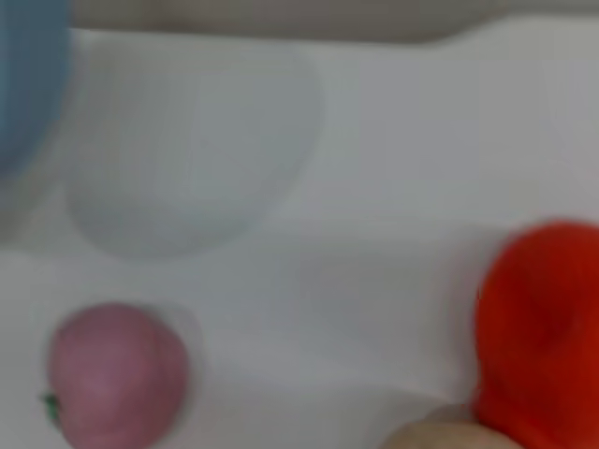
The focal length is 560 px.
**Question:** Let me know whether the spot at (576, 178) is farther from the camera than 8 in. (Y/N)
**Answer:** Y

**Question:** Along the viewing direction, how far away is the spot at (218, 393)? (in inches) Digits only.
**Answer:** 10.3

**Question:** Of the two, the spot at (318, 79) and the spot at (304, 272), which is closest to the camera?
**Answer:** spot at (304, 272)

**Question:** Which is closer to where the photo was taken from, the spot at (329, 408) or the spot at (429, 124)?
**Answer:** spot at (329, 408)

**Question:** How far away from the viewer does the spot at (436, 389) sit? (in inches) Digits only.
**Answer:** 9.4

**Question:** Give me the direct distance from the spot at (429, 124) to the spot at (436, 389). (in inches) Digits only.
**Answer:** 5.3

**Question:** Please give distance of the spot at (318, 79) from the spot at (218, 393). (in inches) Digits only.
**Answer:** 7.1

